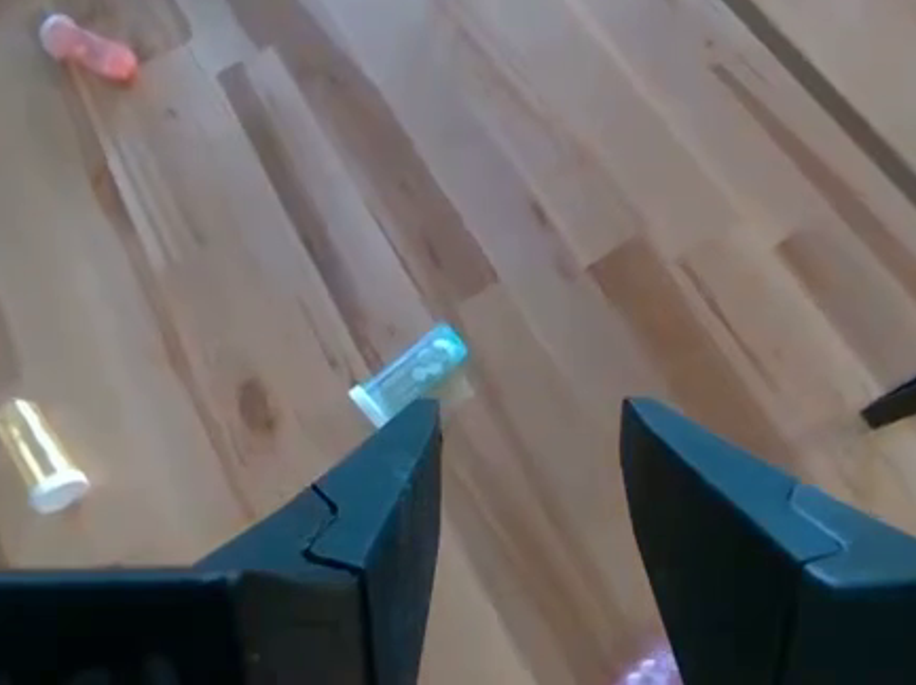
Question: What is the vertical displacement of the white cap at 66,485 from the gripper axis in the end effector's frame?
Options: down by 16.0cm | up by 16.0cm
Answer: down by 16.0cm

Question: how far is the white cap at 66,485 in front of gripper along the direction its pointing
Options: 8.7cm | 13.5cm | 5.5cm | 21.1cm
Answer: 21.1cm

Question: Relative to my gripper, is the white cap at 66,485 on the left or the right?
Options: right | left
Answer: left

